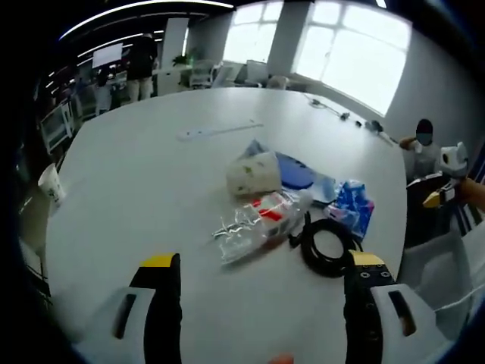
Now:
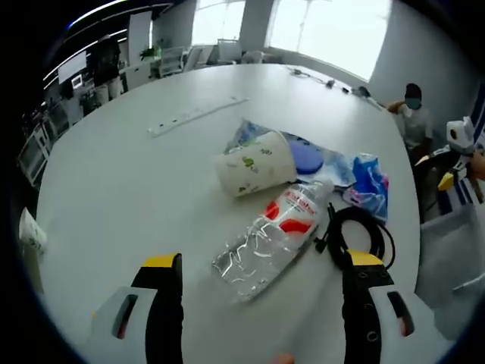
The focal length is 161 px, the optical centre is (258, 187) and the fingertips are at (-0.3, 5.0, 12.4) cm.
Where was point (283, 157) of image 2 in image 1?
[272, 170]
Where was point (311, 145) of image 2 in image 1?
[306, 168]
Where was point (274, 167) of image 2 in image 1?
[265, 176]
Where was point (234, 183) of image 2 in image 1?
[235, 183]
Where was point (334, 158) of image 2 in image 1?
[324, 181]
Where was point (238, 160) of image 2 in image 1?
[240, 167]
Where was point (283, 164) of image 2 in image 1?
[272, 176]
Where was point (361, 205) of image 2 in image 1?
[338, 219]
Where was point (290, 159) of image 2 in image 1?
[277, 173]
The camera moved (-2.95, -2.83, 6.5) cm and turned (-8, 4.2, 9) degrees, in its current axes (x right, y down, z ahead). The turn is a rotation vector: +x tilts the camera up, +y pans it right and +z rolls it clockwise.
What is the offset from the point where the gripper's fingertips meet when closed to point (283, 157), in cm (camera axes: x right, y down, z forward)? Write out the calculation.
In image 1: (272, 170)
Lens distortion: small
With the camera's turn undone = (272, 170) rotated by (8, -4.2, -9) degrees = (256, 146)
Shift in x = 256 - 283 = -27 px
Pixels from centre = 256 - 258 = -2 px
Depth = (focal length · move right - pixels from centre · move ahead) / shift = (161 · (-2.95) - (-2) · 6.5) / (-27) = (-474.95 - (-13)) / (-27) = -461.95 / (-27) = 17.1 cm
Right of the camera = (x - centre x) · depth / focal length = (283 - 258) · 17.1 / 161 = 2.7 cm
Down from the camera = (y - centre y) · depth / focal length = (157 - 187) · 17.1 / 161 = -3.2 cm
From the fingertips = (right, down, depth) - fingertips = (2.7, -3.2, 17.1) - (-0.3, 5.0, 12.4) = (3.0, -8.2, 4.7) cm
Would closing now pinch that exact spot? no
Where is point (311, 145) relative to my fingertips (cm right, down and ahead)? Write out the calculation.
In image 1: (306, 168)
Lens distortion: small
With the camera's turn undone = (306, 168) rotated by (8, -4.2, -9) degrees = (289, 139)
Shift in x = 289 - 311 = -22 px
Pixels from centre = 289 - 258 = 31 px
Depth = (focal length · move right - pixels from centre · move ahead) / shift = (161 · (-2.95) - 31 · 6.5) / (-22) = (-474.95 - 201.5) / (-22) = -676.45 / (-22) = 30.7 cm
Right of the camera ≈ 10.8 cm
Down from the camera ≈ -8.4 cm
From the fingertips = (right, down, depth) - fingertips = (10.8, -8.4, 30.7) - (-0.3, 5.0, 12.4) = (11.1, -13.4, 18.3) cm
Would closing now pinch that exact spot? no
